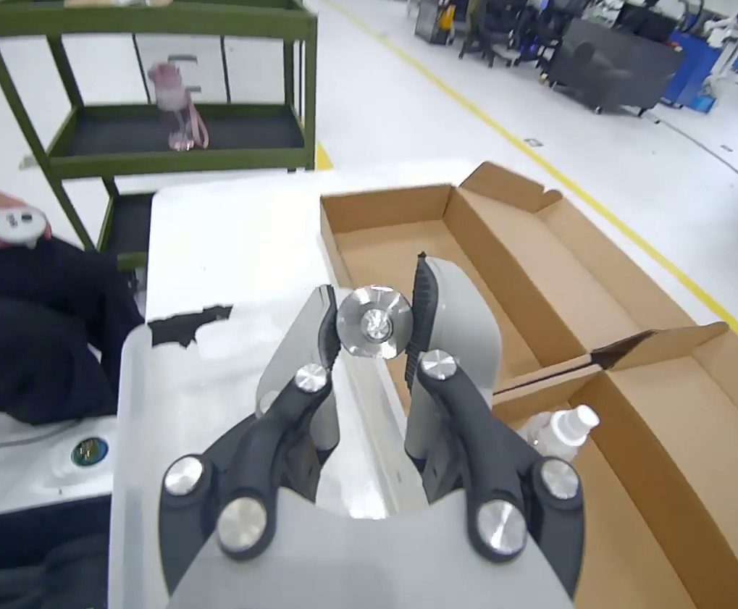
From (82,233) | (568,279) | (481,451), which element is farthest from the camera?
(82,233)

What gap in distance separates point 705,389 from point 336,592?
1.666ft

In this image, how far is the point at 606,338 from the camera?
38.3 cm

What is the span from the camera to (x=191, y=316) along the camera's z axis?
29.5 centimetres

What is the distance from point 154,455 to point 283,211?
37.0cm

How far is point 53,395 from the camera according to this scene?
0.516 metres

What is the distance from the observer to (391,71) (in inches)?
113.35

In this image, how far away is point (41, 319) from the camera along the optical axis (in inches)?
20.06

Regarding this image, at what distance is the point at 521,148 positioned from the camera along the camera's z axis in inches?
84.05

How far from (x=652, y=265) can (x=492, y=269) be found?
1.528m

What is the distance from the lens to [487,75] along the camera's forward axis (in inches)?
123.40

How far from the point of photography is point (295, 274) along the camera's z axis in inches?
18.46

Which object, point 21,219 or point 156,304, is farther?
point 21,219

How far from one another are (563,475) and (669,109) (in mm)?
4853

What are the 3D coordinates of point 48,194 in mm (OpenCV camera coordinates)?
(-1371, -467, 1442)

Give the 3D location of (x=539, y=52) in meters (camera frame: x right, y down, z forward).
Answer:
(1.903, -2.836, 3.527)

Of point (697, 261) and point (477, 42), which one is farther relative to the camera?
point (477, 42)

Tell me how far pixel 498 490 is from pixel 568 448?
0.724ft

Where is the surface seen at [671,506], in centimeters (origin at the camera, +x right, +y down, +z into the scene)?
(26.3, 17.8, 27.9)

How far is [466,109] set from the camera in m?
2.486

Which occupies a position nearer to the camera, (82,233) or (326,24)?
(82,233)

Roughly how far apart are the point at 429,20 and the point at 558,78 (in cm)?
167.4

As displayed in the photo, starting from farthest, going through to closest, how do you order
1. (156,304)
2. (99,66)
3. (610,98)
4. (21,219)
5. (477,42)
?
(477,42) > (610,98) > (99,66) > (21,219) > (156,304)
